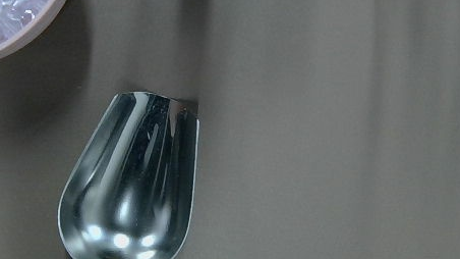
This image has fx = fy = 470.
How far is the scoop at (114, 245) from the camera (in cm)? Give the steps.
Physical span: about 8.4 cm
Endpoints: (62, 241), (178, 251)
Apparent span = sqrt((178 - 62)^2 + (251 - 241)^2) = 116 px
Distance from the camera = focal length * physical span / apparent span = 470 * 8.4 / 116 = 34.0 cm
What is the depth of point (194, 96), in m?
0.37
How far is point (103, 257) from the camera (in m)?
0.34
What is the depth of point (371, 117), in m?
0.38
